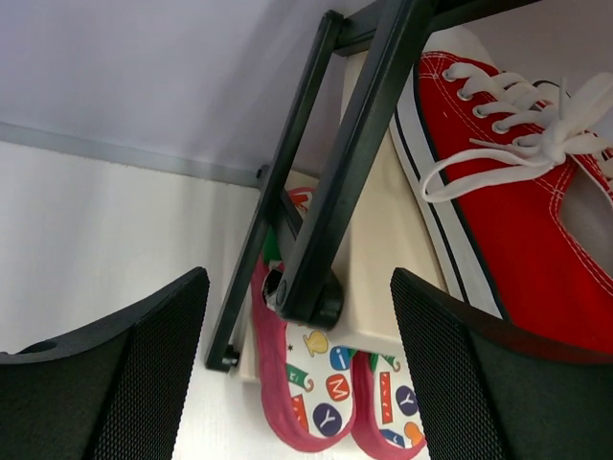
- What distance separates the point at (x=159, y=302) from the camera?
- 106 mm.
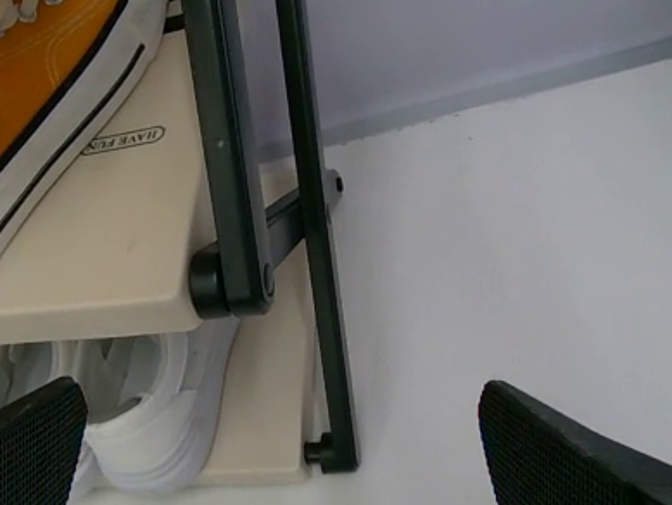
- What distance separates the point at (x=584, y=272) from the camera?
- 470 mm.
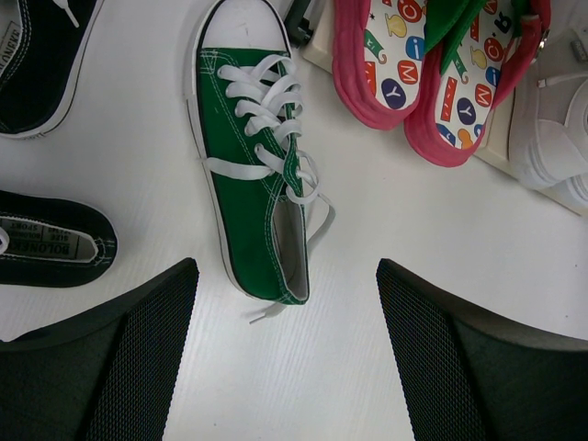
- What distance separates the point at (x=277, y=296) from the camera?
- 271 mm.
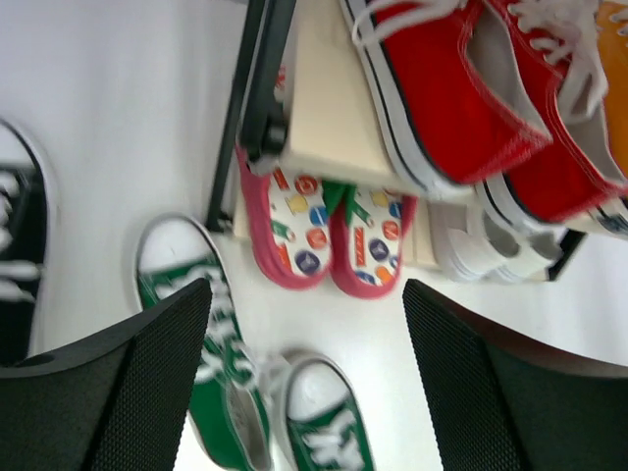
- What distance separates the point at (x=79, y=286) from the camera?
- 371 mm.
